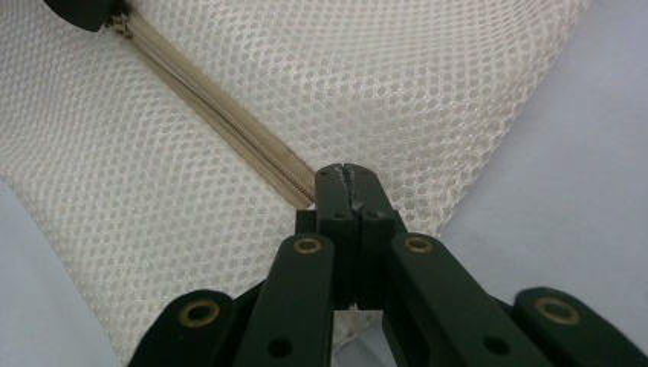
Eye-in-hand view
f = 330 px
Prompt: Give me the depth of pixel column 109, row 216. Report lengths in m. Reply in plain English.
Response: The camera sees pixel column 109, row 216 at a depth of 0.135 metres.

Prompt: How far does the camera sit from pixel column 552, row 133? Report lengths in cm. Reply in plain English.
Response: Along the camera's viewing axis, pixel column 552, row 133 is 11.6 centimetres out.

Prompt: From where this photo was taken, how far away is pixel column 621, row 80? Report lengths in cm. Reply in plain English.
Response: The camera is separated from pixel column 621, row 80 by 12.0 centimetres.

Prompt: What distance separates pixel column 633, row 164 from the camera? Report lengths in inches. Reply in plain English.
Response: Measured from the camera, pixel column 633, row 164 is 4.2 inches away.

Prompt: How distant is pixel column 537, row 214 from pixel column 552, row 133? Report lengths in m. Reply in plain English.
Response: The Euclidean distance from pixel column 552, row 133 to pixel column 537, row 214 measures 0.032 metres.

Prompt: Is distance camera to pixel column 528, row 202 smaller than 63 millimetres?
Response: No

